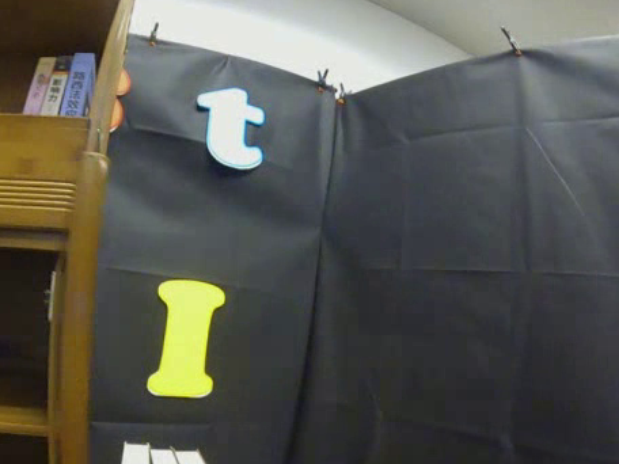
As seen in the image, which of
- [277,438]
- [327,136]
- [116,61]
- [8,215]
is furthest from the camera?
[327,136]

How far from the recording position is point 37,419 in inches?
14.63

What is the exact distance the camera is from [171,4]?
45.70 inches

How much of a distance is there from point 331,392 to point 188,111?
908mm

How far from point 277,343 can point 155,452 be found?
1.869 feet

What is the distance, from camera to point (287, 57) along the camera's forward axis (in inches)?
52.46

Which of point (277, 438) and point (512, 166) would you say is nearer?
point (512, 166)

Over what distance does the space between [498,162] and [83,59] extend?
84.5 centimetres

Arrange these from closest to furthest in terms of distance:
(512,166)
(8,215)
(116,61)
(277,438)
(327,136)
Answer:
(8,215) → (116,61) → (512,166) → (277,438) → (327,136)

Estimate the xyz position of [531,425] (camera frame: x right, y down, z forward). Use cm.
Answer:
(43.8, 36.7, 66.0)

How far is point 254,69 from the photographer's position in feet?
4.023

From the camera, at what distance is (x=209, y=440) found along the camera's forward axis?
3.129ft

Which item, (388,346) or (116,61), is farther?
(388,346)

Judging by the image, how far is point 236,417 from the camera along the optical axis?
1.007 meters

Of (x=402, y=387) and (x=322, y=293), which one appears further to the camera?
(x=322, y=293)

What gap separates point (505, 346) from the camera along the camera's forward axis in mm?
759

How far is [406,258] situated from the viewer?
3.289 feet

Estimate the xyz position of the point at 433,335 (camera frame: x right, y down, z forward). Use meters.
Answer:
(0.276, 0.239, 0.888)

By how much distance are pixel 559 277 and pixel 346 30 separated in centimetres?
132.4

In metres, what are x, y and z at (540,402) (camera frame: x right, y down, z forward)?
(0.448, 0.317, 0.666)

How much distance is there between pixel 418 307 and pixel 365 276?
18.4cm

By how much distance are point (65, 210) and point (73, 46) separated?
60.9 cm

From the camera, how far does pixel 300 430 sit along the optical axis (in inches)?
42.30
